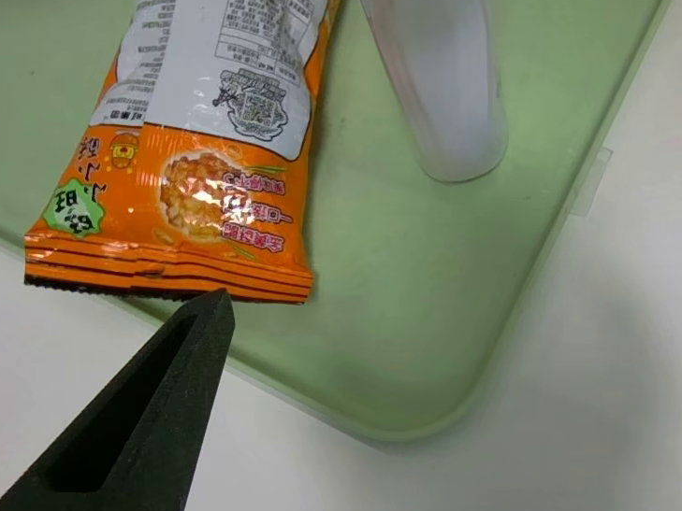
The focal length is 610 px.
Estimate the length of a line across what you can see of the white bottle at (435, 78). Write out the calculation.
Actual span ~ 3.2 cm
Edge pixels: (396, 92), (495, 59)
Apparent span = sqrt((495 - 396)**2 + (92 - 59)**2) = 104 px
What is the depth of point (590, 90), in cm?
24.3
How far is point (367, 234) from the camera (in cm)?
24.5
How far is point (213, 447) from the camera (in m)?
0.236
